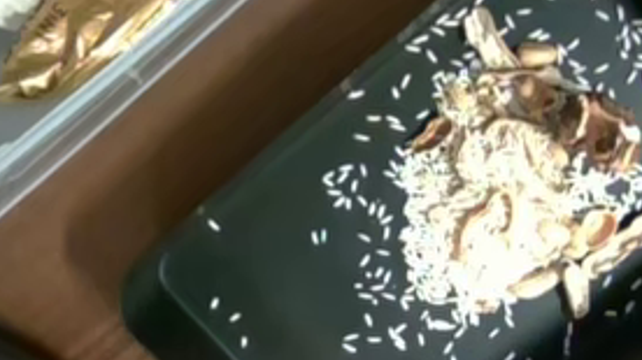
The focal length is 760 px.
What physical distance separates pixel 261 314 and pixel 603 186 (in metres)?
0.173

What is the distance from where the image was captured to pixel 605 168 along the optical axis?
1.125 ft

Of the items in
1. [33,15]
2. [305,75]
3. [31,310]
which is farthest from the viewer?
[31,310]

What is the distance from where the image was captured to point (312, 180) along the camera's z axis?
1.167ft

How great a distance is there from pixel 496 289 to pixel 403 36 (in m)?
0.130

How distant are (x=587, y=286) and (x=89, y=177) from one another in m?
0.244

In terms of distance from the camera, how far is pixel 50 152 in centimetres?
35.5

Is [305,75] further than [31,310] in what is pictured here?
No

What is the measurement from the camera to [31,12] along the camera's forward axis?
32.2cm

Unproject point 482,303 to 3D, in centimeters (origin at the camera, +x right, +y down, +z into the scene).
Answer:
(7.8, 5.9, 36.5)

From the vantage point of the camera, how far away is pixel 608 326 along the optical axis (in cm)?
36.4

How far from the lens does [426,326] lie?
0.369 metres

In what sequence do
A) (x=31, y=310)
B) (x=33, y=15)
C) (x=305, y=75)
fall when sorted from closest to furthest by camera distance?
(x=33, y=15) → (x=305, y=75) → (x=31, y=310)

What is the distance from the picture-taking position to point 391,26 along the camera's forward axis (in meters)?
0.344

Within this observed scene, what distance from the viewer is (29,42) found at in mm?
315

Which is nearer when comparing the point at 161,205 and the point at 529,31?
the point at 529,31

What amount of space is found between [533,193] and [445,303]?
6.8 centimetres

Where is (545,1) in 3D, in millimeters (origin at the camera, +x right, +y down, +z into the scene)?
(99, -79, 335)

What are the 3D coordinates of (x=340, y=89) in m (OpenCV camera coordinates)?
(0.009, -0.039, 0.327)

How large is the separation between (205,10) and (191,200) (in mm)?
90

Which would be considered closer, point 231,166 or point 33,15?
point 33,15

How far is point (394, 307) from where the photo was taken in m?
0.367

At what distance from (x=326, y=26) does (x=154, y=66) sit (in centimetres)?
8.0
